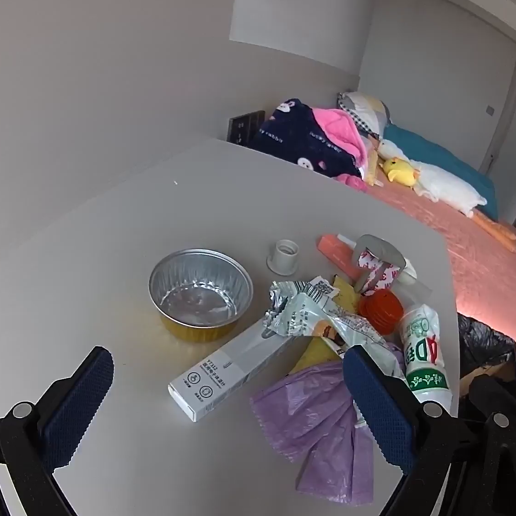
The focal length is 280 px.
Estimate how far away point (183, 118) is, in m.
0.416
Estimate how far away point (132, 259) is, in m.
0.275
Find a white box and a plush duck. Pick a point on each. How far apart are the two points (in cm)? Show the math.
White box: pixel (201, 387), depth ≈ 16.8 cm
Plush duck: pixel (397, 170), depth ≈ 123.0 cm
Gap across the image ≈ 110.8 cm
Depth gap = 123.0 - 16.8 = 106.2 cm
Total distance = √(gap across the image² + depth gap²) = √(110.8² + 106.2²) = 153.5 cm
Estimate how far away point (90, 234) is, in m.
0.292
